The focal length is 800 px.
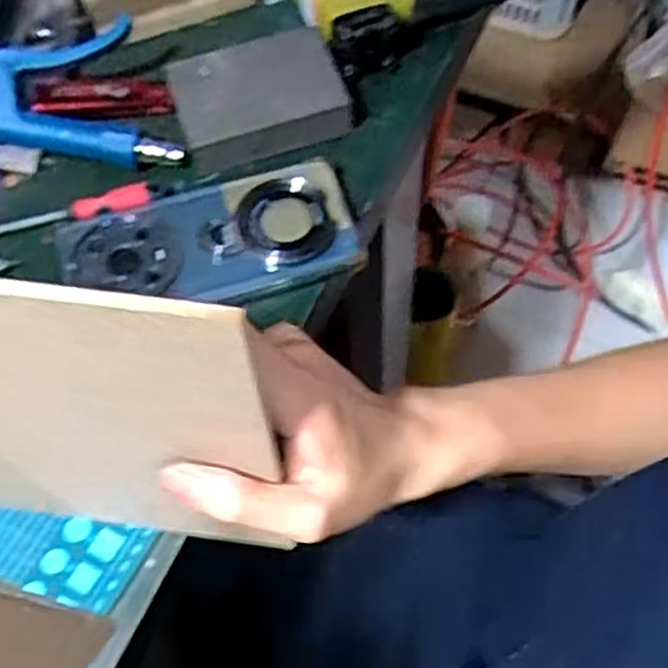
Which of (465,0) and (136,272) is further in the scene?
(465,0)

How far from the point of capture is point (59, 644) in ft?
0.911

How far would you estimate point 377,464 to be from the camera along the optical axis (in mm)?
337

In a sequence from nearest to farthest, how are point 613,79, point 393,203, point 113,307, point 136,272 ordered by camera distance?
point 113,307 → point 136,272 → point 393,203 → point 613,79

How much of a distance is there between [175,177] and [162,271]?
3.12 inches

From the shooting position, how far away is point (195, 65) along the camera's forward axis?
0.500 metres

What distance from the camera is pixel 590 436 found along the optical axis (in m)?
0.389

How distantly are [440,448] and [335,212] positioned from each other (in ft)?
0.534

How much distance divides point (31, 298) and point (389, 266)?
79.8 centimetres

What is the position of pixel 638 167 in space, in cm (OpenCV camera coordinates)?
(45.5, -24.6, 118.3)

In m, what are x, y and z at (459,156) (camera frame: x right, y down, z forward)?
(0.225, -0.310, 1.423)

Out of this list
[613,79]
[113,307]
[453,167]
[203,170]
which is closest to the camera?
[113,307]

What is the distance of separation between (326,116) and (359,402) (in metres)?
0.216

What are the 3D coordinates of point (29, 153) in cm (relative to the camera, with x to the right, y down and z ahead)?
(-18.1, -10.6, 49.7)

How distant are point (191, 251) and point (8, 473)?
15.9 centimetres

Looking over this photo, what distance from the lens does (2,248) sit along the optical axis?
1.527 ft

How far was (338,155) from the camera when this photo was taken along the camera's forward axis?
1.632 ft

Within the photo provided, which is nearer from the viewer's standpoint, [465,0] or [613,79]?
[465,0]

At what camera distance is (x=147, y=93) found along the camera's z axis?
0.516m

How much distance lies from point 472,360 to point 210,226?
1058mm

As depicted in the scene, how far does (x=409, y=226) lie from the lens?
37.50 inches

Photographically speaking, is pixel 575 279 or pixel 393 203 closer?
pixel 393 203

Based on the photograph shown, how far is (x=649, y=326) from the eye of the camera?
125.4 centimetres
